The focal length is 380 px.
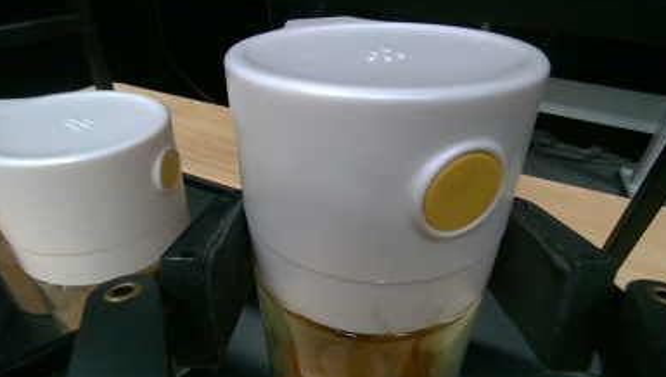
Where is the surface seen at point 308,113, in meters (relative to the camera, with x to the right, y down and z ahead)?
(-0.003, -0.010, 0.051)

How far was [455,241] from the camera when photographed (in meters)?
0.062

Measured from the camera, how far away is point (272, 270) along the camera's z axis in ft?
0.237

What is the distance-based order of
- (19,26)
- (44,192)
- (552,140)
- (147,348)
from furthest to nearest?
(552,140) → (19,26) → (44,192) → (147,348)

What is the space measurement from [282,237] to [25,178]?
0.071 m

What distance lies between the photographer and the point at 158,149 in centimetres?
10.5

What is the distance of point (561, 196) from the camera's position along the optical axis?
319 millimetres

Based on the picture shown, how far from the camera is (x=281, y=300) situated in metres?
0.074

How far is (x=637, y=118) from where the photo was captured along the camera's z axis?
1537mm

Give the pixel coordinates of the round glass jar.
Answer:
(376, 267)

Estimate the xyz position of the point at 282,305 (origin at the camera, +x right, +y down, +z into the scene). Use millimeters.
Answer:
(-10, 23, 74)

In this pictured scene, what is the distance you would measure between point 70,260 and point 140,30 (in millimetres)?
1464

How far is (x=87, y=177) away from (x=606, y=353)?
0.116 meters

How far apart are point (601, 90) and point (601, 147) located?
0.364 m

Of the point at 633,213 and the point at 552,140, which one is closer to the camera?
the point at 633,213

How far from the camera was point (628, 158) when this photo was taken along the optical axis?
173.3 cm

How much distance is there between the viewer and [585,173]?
5.492 feet

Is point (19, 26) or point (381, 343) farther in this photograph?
point (19, 26)
